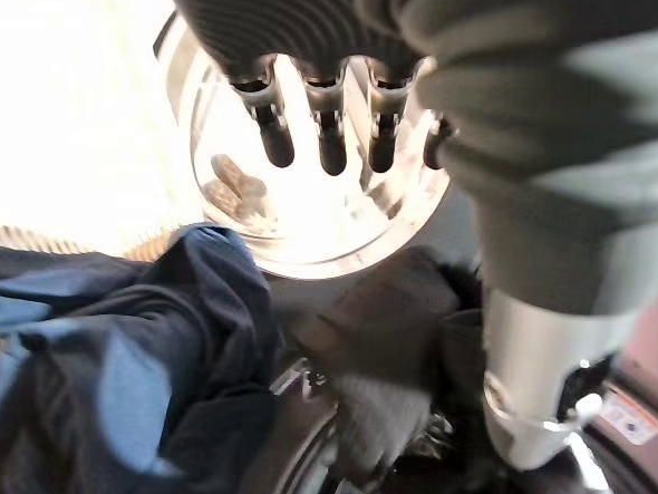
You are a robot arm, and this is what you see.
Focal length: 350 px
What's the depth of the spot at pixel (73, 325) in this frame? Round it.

Roughly 17 centimeters.

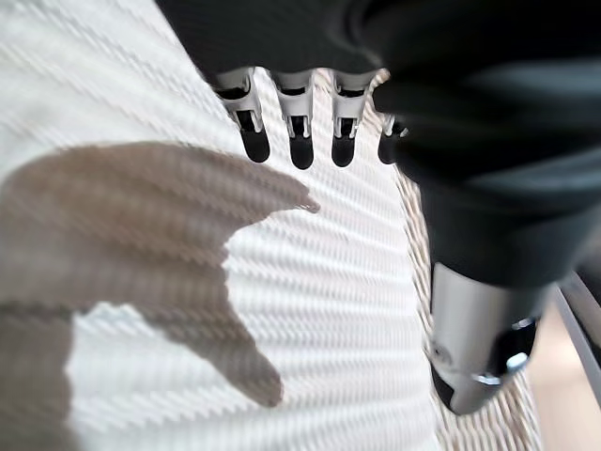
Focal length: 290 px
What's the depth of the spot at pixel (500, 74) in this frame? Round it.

Roughly 4 centimeters.

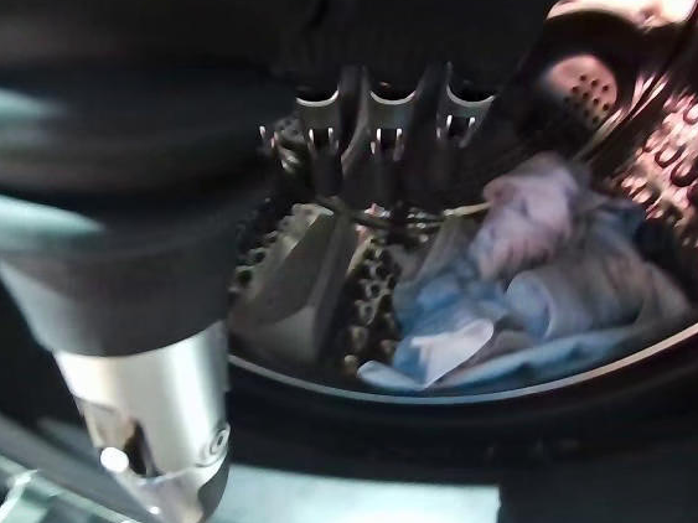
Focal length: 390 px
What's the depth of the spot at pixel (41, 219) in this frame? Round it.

Roughly 5 centimeters.

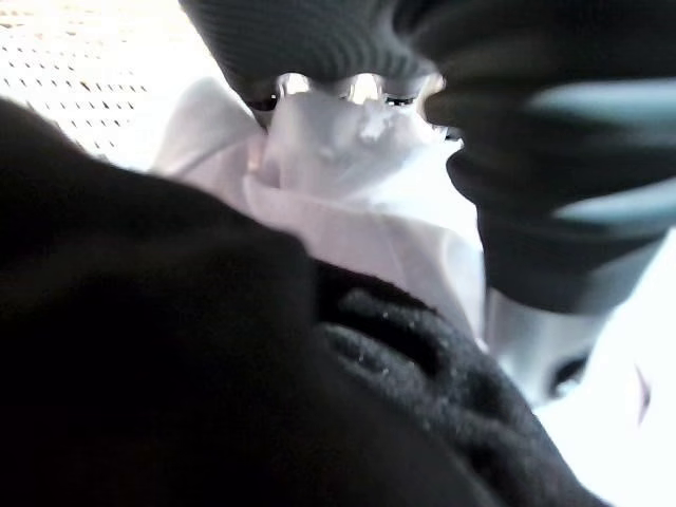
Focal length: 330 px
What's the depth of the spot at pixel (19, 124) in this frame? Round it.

Roughly 8 centimeters.

